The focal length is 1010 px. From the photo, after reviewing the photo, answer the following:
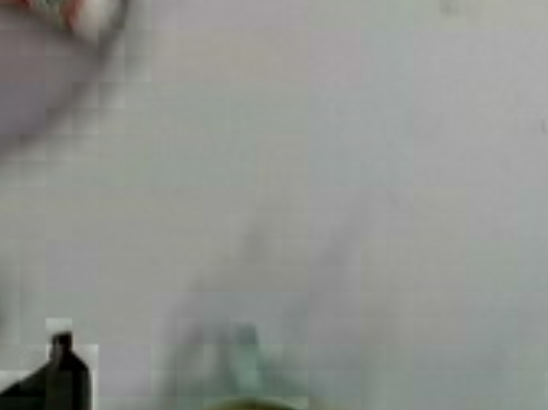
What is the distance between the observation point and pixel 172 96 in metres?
0.57

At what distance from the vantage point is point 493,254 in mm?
605

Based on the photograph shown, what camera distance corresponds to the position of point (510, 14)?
59.4 cm

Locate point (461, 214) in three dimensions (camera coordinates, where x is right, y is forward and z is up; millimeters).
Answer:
(106, 602, -6)

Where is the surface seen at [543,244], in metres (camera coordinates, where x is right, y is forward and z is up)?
(0.152, 0.611, -0.023)

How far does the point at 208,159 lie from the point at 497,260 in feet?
0.58

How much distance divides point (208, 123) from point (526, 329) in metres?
0.22

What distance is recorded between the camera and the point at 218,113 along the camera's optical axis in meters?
0.57

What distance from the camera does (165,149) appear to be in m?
0.57

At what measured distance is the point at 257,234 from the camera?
1.898 feet

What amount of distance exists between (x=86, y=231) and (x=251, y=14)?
0.502 ft

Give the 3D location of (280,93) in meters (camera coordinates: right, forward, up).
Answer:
(0.004, 0.579, 0.063)

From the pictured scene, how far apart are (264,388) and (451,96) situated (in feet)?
0.65

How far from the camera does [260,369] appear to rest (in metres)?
0.57

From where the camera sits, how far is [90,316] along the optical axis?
0.56m

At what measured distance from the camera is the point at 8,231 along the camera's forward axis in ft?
1.81

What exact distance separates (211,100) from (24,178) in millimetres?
114

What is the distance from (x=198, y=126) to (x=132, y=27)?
2.61 inches
